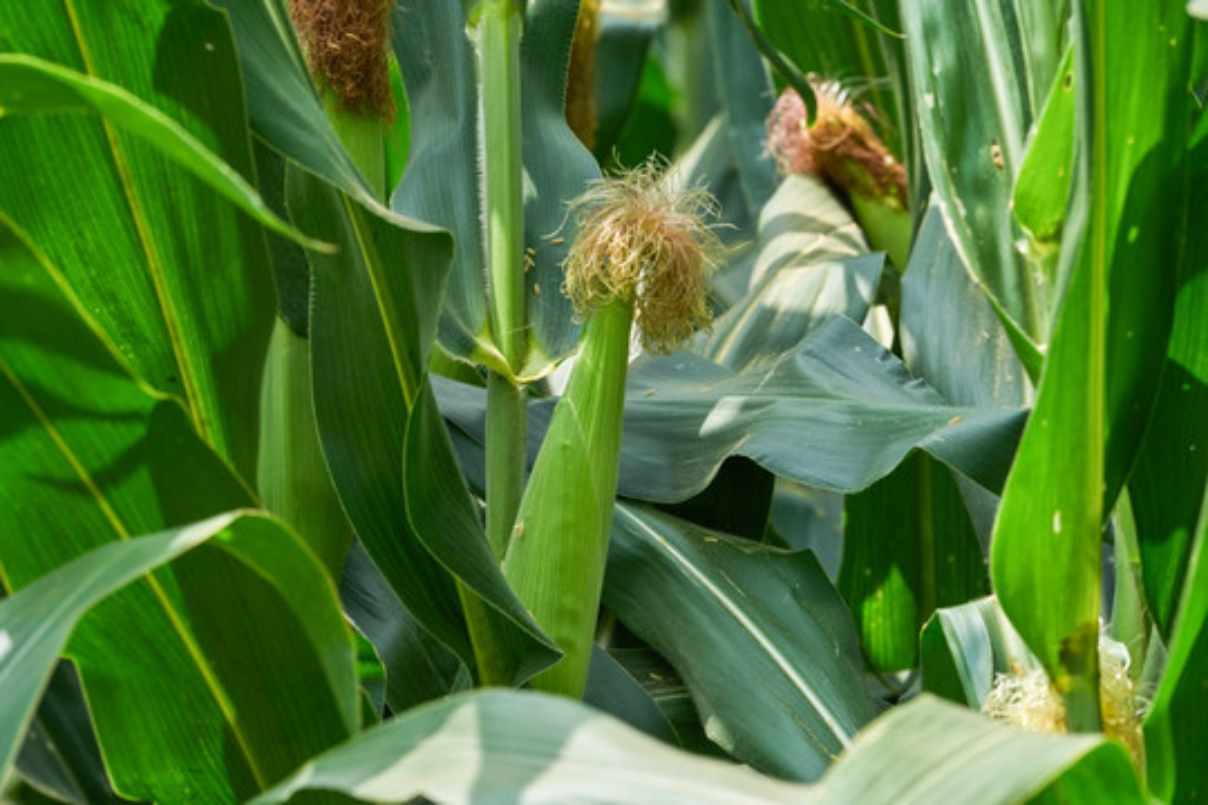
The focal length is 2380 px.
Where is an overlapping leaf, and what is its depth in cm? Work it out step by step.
Location: (743, 638)
Endpoints: (616, 508), (848, 743)
Span in pixels = sqrt((848 - 616)**2 + (743 - 508)**2) = 330 px
Real span ~ 18.6 cm
Depth = focal length * real span / span in pixels = 2380 * 18.6 / 330 = 134.1 cm
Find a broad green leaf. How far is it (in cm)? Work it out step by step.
Location: (784, 421)
Endpoints: (448, 417), (1021, 421)
Span in pixels = sqrt((1021 - 448)**2 + (421 - 417)**2) = 573 px
Real span ~ 33.6 cm
Depth = focal length * real span / span in pixels = 2380 * 33.6 / 573 = 139.6 cm
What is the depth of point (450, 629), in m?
1.240
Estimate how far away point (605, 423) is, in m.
1.231
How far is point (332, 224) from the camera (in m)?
1.190
